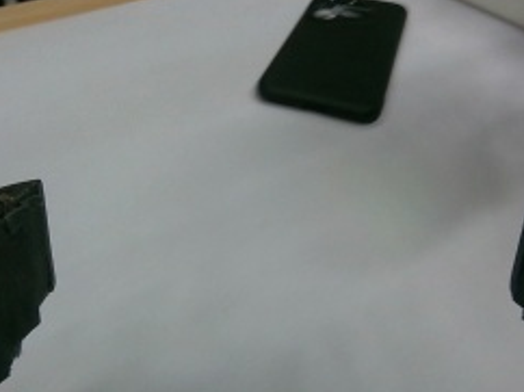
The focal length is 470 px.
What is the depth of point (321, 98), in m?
0.282
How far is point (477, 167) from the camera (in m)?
0.255
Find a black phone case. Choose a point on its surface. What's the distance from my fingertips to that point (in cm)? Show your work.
Where the fingertips would meet: at (278, 215), depth ~ 11.4 cm
Black phone case: at (328, 70), depth ~ 30.4 cm
Ahead = object depth - fingertip depth = 30.4 - 11.4 = 19.0 cm
Right of the fingertips ~ 4.8 cm
Down from the fingertips ~ -8.1 cm
Total distance = sqrt(ahead**2 + right**2 + down**2) = sqrt(19.0**2 + 4.8**2 + (-8.1)**2) = 21.2 cm
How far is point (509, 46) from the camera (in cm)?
35.3
